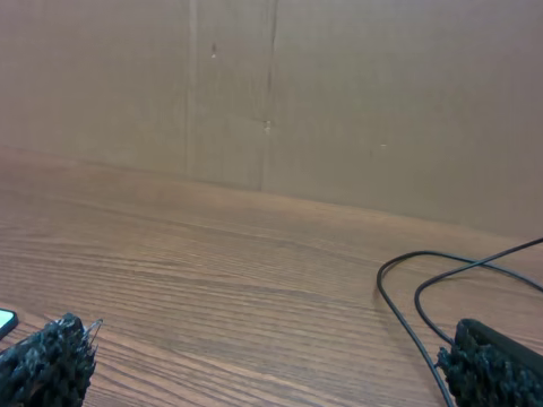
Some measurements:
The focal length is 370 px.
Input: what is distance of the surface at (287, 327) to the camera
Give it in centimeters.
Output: 36.0 cm or so.
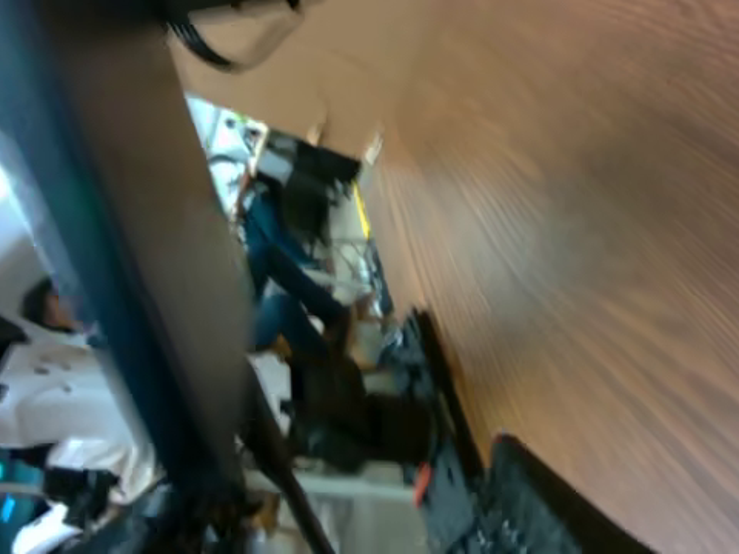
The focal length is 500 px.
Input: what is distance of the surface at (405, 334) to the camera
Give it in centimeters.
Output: 54.7 cm or so.
